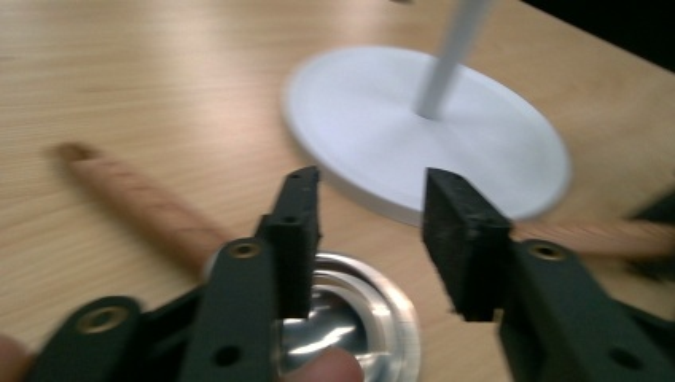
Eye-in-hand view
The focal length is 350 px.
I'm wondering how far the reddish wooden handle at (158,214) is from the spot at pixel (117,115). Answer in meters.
0.107 meters
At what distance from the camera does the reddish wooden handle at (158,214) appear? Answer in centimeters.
14.6 centimeters
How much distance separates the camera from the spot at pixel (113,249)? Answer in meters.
0.152 meters
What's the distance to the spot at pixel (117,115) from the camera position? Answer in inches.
8.4 inches
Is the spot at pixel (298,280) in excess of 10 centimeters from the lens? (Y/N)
N
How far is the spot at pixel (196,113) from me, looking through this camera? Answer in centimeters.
22.6 centimeters
